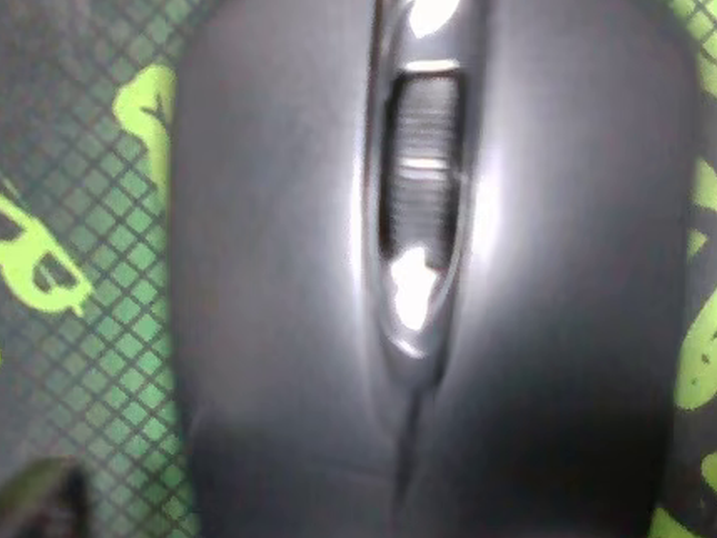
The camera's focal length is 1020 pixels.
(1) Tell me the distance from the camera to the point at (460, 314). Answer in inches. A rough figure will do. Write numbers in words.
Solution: Four inches
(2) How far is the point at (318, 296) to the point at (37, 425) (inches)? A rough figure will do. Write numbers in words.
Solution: Three inches
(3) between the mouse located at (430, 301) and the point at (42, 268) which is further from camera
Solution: The point at (42, 268)
